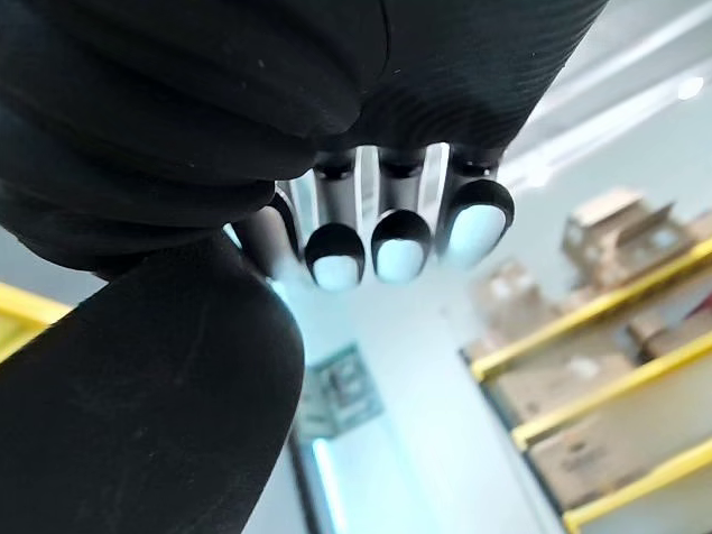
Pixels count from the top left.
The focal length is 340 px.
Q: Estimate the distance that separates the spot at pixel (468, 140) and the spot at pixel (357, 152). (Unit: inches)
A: Around 1.3 in.
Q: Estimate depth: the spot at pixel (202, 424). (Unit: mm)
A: Looks like 69 mm.
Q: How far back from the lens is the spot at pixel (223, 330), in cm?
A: Roughly 7.7 cm.
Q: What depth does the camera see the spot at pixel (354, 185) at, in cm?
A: I'd estimate 11.1 cm.
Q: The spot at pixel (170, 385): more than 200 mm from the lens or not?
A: No
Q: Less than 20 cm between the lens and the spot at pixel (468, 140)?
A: Yes
